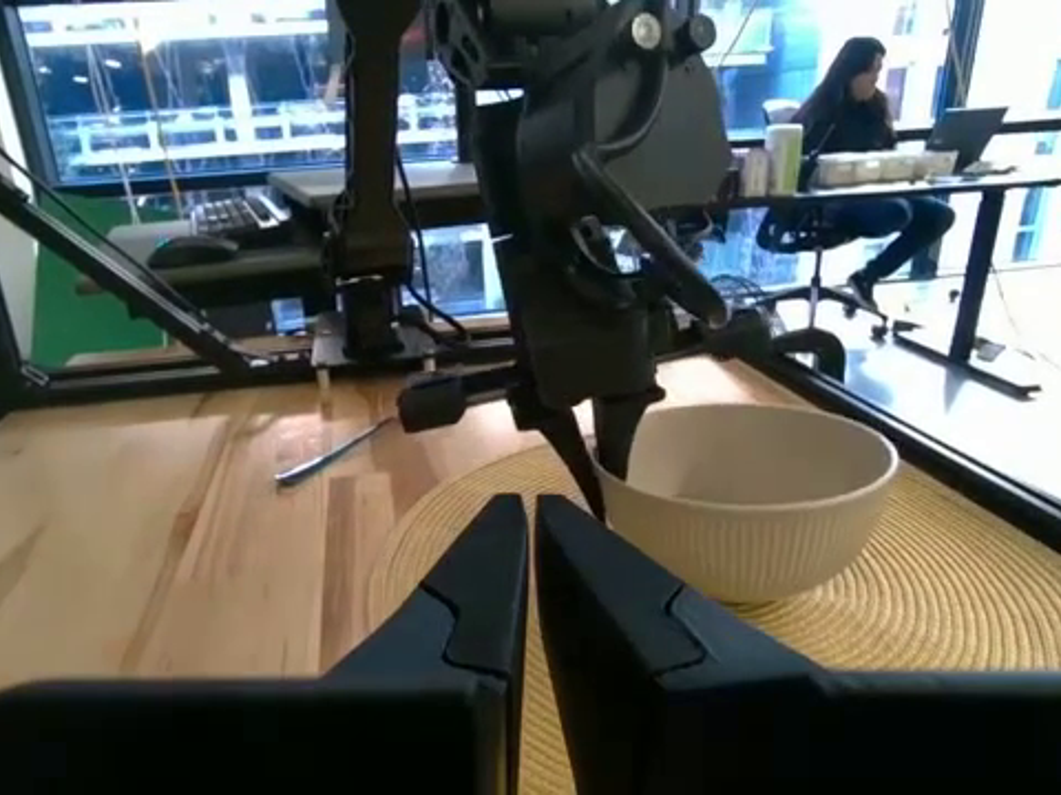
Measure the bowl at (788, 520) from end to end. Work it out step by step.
Physical size ≈ 12.2 cm
Opposite edges: (606, 503), (885, 503)
Size in pixels = 885 - 606 = 279 px
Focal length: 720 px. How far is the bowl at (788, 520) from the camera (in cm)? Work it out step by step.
Distance = focal length × physical size / size in pixels = 720 × 12.2 / 279 = 31.5 cm
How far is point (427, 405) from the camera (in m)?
0.352
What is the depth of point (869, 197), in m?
2.417
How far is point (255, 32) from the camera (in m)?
3.088
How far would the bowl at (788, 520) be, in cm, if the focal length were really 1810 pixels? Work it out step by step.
Distance = focal length × physical size / size in pixels = 1810 × 12.2 / 279 = 79.1 cm
